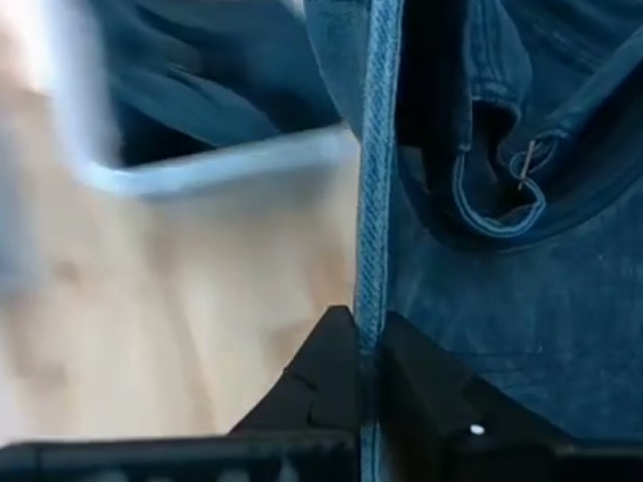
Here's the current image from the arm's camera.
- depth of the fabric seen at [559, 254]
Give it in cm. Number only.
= 16.4
